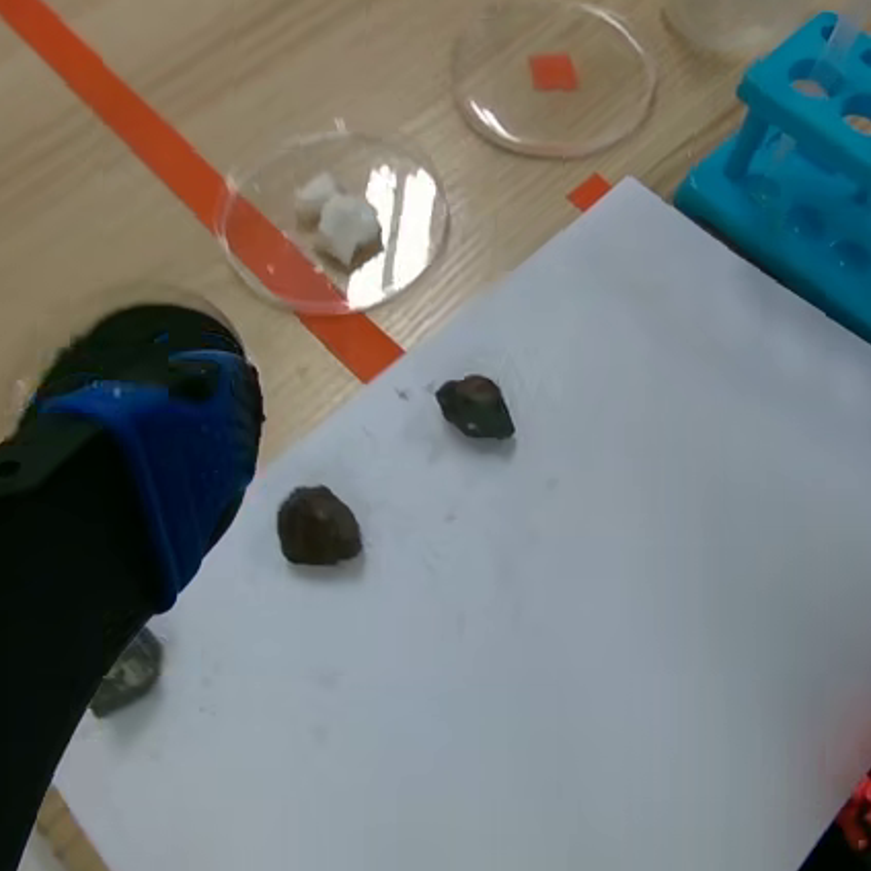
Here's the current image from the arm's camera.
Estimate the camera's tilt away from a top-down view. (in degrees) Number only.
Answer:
22
